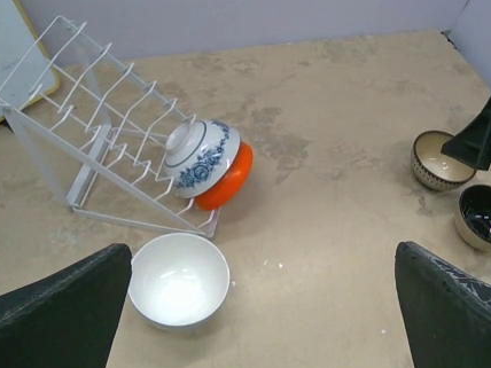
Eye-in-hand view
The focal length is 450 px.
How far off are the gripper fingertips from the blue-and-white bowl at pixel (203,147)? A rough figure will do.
It measures 43 centimetres.

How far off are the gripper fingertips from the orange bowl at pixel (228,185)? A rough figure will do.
It measures 44 centimetres.

